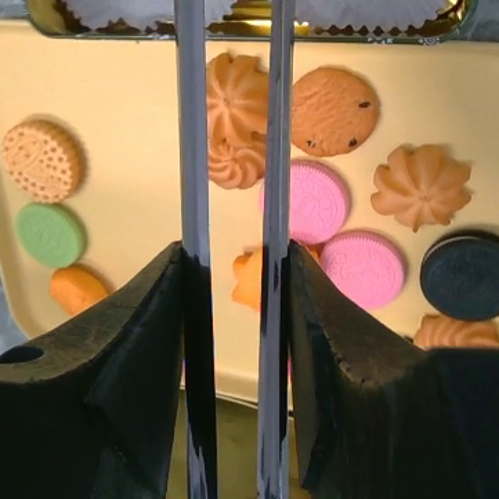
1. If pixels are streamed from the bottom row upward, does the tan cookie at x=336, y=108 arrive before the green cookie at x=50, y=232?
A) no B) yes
A) no
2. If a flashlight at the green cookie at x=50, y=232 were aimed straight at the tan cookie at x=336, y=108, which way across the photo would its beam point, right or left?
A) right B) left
A) right
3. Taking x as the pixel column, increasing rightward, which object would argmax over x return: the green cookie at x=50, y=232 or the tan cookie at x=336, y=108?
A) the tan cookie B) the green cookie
A) the tan cookie
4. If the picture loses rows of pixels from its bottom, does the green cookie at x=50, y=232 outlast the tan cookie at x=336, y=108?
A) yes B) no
B) no
